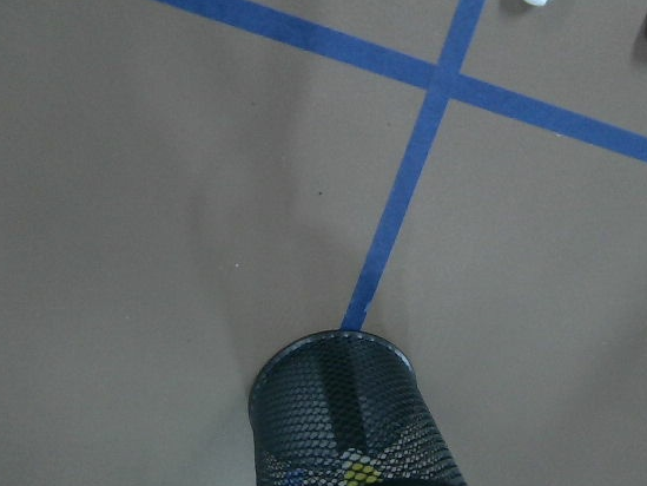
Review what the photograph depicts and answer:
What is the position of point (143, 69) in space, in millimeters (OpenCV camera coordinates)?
(-65, -63, 197)

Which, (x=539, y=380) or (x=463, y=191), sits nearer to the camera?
(x=463, y=191)

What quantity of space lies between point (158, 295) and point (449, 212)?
0.13m

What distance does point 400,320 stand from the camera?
25.4 centimetres

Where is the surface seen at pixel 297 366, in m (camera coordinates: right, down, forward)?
(-0.011, 0.054, 0.238)

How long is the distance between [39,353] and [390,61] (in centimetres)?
18.9

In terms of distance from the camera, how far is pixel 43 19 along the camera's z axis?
18.6cm

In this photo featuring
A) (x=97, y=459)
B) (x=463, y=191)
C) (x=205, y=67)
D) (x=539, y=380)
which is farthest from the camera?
(x=539, y=380)

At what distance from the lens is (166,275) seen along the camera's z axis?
228 millimetres

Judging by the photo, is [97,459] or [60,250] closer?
[60,250]

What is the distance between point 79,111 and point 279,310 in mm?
113

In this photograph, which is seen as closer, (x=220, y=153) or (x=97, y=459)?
(x=220, y=153)

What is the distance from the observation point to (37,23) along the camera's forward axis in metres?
0.19

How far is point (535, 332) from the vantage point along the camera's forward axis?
0.27 metres

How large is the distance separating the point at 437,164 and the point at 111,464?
0.21 m

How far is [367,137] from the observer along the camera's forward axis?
0.717 feet

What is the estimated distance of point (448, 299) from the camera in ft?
0.83

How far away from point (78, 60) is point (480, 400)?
23.9 centimetres

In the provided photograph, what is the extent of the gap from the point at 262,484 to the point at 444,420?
0.379ft

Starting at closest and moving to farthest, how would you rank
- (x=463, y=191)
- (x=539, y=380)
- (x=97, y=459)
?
1. (x=463, y=191)
2. (x=97, y=459)
3. (x=539, y=380)

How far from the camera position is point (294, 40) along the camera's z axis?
0.657 feet

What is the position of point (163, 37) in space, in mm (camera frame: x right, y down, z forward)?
(-57, -73, 194)

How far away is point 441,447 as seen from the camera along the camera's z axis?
0.20 meters
